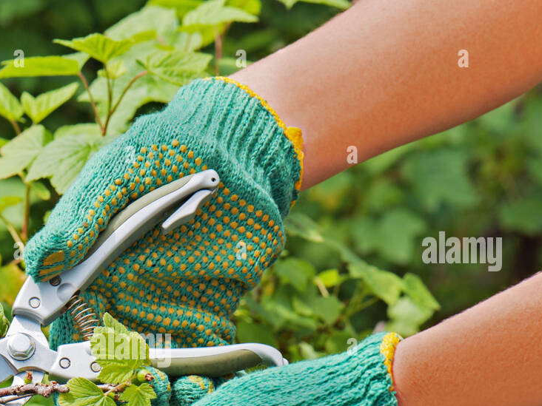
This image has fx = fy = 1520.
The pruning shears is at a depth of 0.849 meters.
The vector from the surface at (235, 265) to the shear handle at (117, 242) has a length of 0.076 meters.
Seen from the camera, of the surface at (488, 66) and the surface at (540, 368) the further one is the surface at (488, 66).
